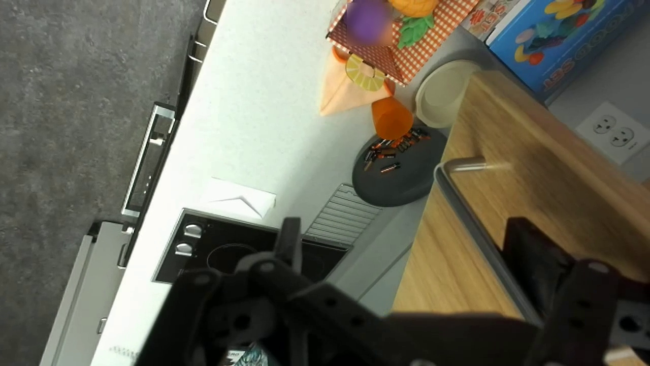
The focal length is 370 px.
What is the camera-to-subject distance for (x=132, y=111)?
5.355ft

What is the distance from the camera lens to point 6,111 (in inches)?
60.77

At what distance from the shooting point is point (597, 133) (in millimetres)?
709

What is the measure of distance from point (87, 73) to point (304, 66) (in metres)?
1.213

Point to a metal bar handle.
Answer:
(469, 222)

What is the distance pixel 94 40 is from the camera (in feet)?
4.626

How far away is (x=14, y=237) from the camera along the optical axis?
2.021 metres

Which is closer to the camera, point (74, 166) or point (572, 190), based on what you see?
point (572, 190)

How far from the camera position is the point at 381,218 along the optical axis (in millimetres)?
1084

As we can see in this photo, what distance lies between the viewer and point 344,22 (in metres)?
0.615

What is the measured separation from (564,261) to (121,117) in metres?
1.841

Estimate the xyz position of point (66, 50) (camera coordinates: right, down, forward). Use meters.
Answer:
(-0.989, -0.505, 1.416)

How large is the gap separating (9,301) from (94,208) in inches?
41.65

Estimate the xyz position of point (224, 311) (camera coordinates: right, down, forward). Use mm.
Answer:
(-30, 37, 109)

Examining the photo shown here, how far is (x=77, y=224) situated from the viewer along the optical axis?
2.038 meters

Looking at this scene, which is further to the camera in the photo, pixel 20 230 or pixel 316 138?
pixel 20 230

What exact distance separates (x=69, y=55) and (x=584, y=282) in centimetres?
177.0

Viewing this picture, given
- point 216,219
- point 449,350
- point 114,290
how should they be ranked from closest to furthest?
point 449,350 → point 216,219 → point 114,290
